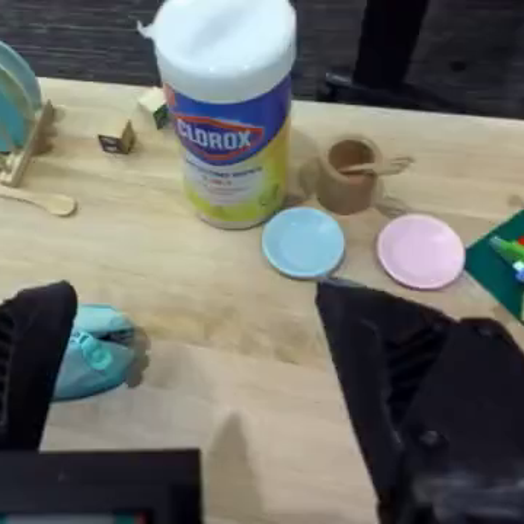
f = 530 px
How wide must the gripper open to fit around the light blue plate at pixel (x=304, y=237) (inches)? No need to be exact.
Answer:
3 in
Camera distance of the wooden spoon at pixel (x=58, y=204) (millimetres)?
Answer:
592 mm
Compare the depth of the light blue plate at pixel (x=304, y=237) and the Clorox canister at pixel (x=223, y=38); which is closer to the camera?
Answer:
the Clorox canister
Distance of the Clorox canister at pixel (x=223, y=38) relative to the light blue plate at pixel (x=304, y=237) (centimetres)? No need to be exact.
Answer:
22 cm
